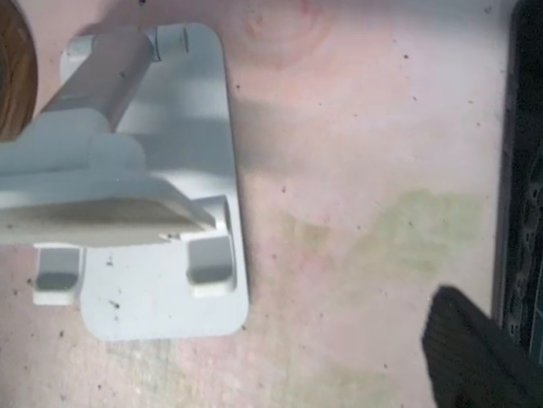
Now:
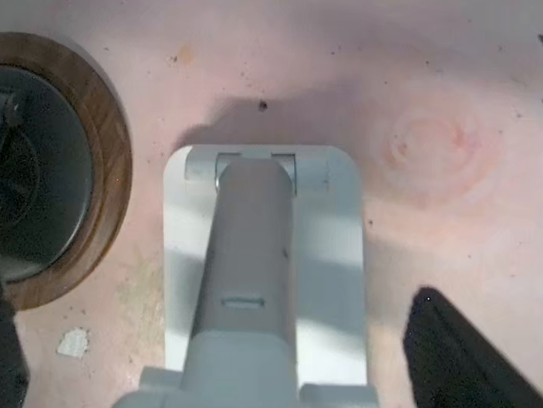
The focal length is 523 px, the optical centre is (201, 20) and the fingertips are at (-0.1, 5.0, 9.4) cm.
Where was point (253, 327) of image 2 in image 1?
[76, 106]
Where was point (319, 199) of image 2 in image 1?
[183, 63]
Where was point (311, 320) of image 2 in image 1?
[189, 169]
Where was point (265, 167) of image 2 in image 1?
[130, 35]
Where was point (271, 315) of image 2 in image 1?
[97, 102]
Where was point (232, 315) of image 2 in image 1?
[63, 104]
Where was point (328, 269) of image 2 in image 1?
[198, 124]
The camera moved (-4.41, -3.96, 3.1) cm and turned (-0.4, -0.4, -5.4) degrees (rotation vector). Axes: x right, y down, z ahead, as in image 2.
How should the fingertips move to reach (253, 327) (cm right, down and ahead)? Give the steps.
Match in image 1: (76, 106)
Lens distortion: small
Without the rotation = (76, 106) rotated by (0.4, 0.4, 5.4) degrees = (73, 90)
Parallax in y = 90 − 327 = -237 px
Pixels from centre = 90 − 20 = 70 px
Depth = (focal length × move down − pixels from centre × move ahead) ÷ parallax = (523 × (-3.96) − 70 × 3.1) ÷ (-237) = (-2071.08 − 217) ÷ (-237) = -2288.08 ÷ (-237) = 9.7 cm
Right of the camera ≈ 0.9 cm
Down from the camera ≈ 5.3 cm
Offset = (right, down, depth) − fingertips = (0.9, 5.3, 9.7) − (-0.1, 5.0, 9.4) = (1.0, 0.3, 0.3) cm
Between the fingers? yes
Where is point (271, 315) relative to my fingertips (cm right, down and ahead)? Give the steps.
Match in image 1: (97, 102)
Lens distortion: small
Without the rotation = (97, 102) rotated by (0.4, 0.4, 5.4) degrees = (94, 88)
Parallax in y = 88 − 315 = -227 px
Pixels from centre = 88 − 20 = 68 px
Depth = (focal length × move down − pixels from centre × move ahead) ÷ parallax = (523 × (-3.96) − 68 × 3.1) ÷ (-227) = (-2071.08 − 210.8) ÷ (-227) = -2281.88 ÷ (-227) = 10.1 cm
Right of the camera ≈ 1.3 cm
Down from the camera ≈ 5.4 cm
Offset = (right, down, depth) − fingertips = (1.3, 5.4, 10.1) − (-0.1, 5.0, 9.4) = (1.4, 0.4, 0.7) cm
Between the fingers? yes
